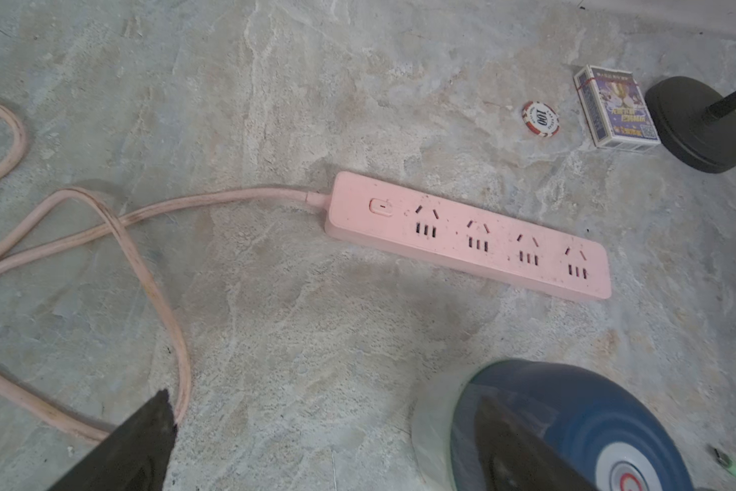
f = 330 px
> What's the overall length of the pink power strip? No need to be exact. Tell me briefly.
around 22cm
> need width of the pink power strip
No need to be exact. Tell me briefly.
Somewhere near 5cm.
